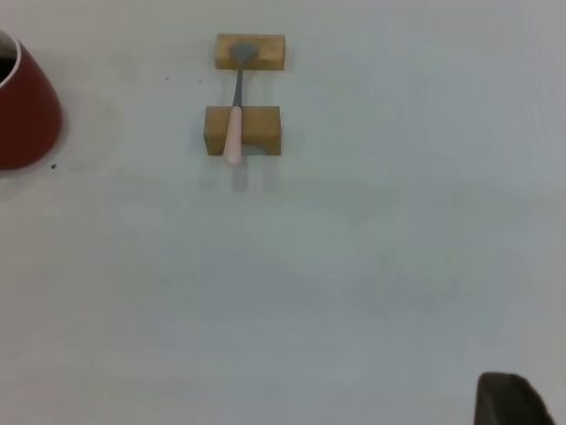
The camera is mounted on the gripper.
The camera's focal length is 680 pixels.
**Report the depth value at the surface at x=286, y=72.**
24.4 inches

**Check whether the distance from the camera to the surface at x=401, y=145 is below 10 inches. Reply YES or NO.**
NO

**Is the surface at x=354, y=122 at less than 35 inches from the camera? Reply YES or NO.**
YES

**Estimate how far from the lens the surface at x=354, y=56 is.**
24.8 inches

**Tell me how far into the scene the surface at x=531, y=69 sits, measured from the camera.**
24.5 inches

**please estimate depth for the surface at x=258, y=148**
22.7 inches

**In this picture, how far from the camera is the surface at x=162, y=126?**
23.1 inches

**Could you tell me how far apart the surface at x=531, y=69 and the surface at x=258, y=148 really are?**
10.3 inches

